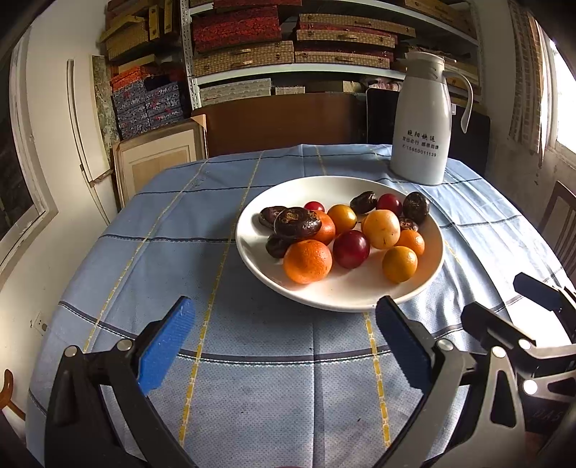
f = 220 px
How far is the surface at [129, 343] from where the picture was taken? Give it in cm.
Around 6.3 cm
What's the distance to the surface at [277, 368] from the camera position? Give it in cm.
Around 16.2 cm
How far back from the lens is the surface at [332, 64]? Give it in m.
Around 0.880 m
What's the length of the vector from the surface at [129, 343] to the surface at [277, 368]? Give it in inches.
Around 5.2 in
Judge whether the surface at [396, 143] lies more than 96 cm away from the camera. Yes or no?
No
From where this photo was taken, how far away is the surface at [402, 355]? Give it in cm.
Around 7.6 cm
